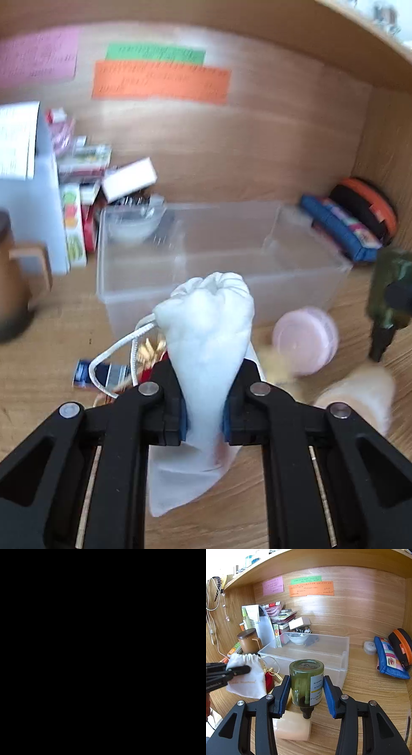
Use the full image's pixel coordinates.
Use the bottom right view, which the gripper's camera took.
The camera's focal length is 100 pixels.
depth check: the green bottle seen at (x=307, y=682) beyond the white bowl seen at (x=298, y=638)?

no

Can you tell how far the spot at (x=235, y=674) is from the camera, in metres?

0.151

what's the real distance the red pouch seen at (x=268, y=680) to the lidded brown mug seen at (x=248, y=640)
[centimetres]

19.7

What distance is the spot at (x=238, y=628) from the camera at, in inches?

16.8

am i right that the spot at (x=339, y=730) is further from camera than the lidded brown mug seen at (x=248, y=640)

no

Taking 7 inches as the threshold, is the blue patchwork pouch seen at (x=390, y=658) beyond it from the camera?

yes

